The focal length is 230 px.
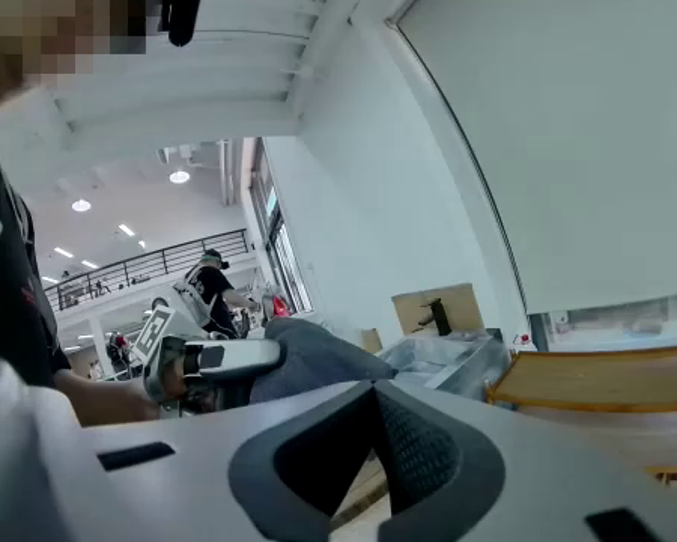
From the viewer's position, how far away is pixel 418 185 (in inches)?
38.72

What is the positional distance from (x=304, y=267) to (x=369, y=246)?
151.4 cm

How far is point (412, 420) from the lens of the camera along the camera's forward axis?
0.071 metres

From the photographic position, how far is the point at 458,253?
2.919 feet

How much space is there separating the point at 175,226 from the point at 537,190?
712.9 cm

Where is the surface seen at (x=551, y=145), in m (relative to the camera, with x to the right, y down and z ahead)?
(0.792, -0.497, 0.569)

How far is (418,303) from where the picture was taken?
1.200 metres

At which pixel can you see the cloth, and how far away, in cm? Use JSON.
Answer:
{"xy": [306, 354], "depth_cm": 19.0}

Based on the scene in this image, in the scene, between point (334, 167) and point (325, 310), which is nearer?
point (334, 167)

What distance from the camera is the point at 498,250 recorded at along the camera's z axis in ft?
2.773

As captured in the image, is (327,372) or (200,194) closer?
(327,372)

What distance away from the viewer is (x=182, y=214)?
220.85 inches

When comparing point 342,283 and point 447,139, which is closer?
point 447,139

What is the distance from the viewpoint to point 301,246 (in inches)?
109.54

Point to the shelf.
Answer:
(608,380)

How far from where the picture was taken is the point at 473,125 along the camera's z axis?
83.8 cm

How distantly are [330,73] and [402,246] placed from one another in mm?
1392

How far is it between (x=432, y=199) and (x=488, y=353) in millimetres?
693

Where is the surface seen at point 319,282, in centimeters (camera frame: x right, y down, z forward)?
(-21.0, 12.4, 252.6)
